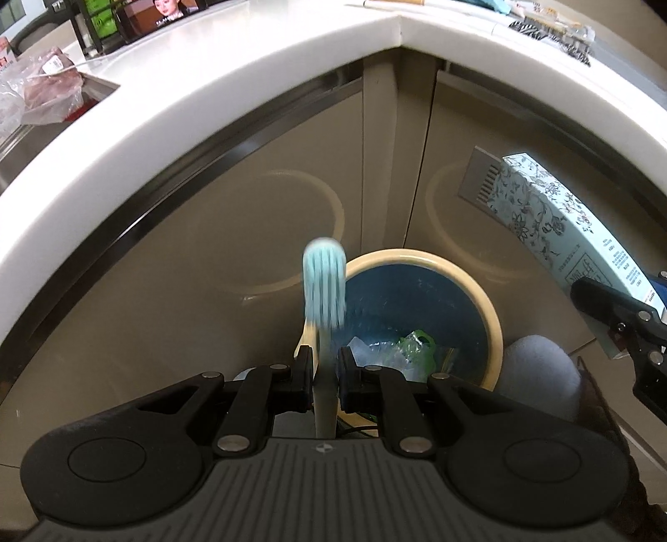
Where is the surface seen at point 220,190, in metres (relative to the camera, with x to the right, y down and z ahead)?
(-0.085, -0.069, 0.230)

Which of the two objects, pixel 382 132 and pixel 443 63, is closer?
pixel 443 63

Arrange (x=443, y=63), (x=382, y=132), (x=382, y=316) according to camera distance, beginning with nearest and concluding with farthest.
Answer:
(x=443, y=63) → (x=382, y=132) → (x=382, y=316)

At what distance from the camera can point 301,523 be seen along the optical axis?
0.126ft

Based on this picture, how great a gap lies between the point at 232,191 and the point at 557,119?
30.8cm

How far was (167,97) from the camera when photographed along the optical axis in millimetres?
152

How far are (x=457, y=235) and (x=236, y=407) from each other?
0.44m

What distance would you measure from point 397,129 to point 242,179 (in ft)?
0.79

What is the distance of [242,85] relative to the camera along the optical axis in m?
0.17

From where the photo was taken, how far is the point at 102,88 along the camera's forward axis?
23.4 centimetres

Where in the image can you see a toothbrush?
[324,287]

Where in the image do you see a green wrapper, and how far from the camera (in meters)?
(417,346), 0.555 meters

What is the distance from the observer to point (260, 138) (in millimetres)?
227

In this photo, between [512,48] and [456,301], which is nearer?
[512,48]

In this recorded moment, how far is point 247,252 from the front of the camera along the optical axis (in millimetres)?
304

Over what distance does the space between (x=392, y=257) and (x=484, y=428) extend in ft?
1.43

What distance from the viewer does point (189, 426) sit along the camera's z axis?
6.4cm

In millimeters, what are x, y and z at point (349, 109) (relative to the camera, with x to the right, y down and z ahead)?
(22, -174, 286)

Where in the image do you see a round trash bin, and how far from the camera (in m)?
(490,311), 0.417 m

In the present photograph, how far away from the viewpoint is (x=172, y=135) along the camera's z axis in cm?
15.9

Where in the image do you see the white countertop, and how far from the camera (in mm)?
(234, 96), 175 mm
